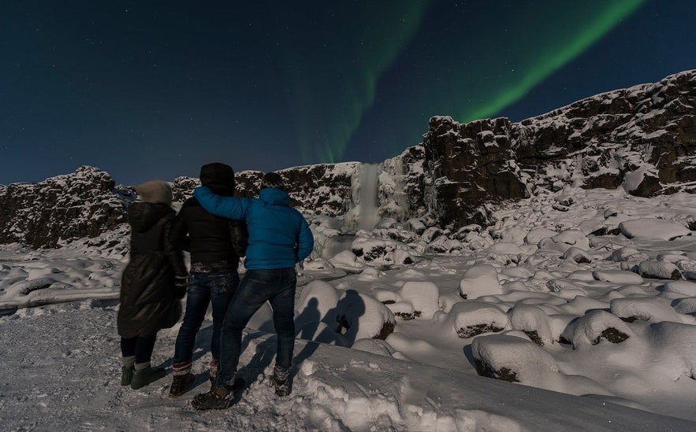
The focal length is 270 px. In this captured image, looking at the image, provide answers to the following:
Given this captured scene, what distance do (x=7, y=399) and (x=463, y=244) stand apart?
95.7ft

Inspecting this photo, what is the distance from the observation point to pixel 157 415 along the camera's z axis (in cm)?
207

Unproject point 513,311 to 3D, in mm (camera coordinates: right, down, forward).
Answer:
(3552, 2046, 5840)

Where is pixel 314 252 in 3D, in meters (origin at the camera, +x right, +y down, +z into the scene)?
(-3.49, 3.83, 28.72)

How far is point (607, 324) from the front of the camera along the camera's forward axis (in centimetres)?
473

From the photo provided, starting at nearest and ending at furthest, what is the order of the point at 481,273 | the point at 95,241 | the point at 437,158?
1. the point at 481,273
2. the point at 437,158
3. the point at 95,241

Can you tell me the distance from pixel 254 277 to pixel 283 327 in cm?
54

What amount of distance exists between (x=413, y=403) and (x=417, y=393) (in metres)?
0.13

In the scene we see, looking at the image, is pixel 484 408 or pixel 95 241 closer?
pixel 484 408

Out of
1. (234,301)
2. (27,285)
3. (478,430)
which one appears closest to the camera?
(478,430)

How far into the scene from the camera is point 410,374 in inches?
98.3

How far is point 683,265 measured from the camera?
1027cm

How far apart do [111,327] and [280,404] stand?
413cm

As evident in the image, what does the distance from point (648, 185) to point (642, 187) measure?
0.36 meters

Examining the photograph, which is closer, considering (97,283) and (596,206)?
(97,283)

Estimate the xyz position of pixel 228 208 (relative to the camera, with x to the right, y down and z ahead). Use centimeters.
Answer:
(-99, -6, 226)

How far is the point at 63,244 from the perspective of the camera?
56.8m

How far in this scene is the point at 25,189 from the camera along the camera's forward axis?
214ft

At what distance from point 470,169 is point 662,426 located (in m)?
32.4

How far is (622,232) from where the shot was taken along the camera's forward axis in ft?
59.8

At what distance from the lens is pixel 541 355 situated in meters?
3.91

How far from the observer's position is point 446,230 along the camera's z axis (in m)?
30.8

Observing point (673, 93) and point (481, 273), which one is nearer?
point (481, 273)
